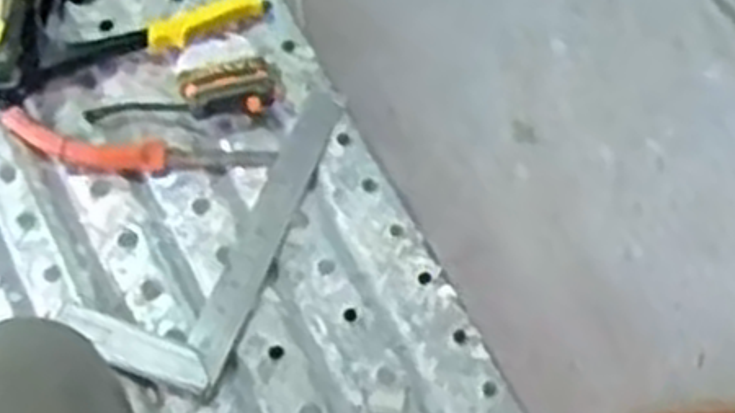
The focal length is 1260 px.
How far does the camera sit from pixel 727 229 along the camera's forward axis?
2.414 m

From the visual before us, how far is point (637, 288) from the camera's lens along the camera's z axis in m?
2.268

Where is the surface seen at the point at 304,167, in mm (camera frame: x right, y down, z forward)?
(-54, -33, 1087)

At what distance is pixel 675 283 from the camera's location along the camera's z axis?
7.414 ft

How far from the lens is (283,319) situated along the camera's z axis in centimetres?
102.6

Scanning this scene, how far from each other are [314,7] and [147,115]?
161.1 centimetres

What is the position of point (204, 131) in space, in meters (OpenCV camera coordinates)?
(-0.141, -0.065, 1.106)

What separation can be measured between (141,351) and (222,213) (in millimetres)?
143

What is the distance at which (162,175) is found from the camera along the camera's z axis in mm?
1069

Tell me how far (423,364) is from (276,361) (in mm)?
119

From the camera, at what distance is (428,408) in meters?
1.000

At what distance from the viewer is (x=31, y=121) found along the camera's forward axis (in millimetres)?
1120

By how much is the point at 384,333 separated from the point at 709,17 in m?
1.840

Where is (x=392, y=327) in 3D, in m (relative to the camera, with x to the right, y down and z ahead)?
(0.021, 0.099, 1.032)

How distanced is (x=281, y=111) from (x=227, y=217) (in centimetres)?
10.3

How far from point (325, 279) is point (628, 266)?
1353 millimetres

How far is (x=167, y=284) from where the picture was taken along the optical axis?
3.478 ft

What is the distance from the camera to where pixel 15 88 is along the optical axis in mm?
1116
